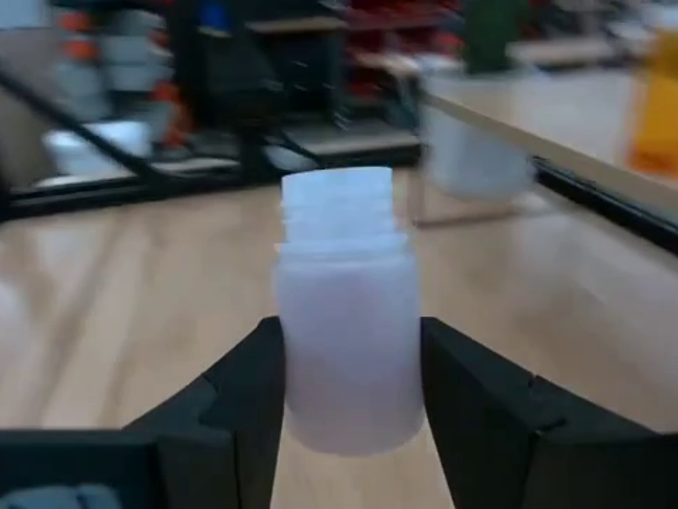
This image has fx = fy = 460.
- measured depth of point 335,351: 9.3 cm
- nearer of point 358,112 and the pale pinkish bottle located at 348,303: The pale pinkish bottle located at 348,303
- depth reading for point 468,142: 56.1 cm
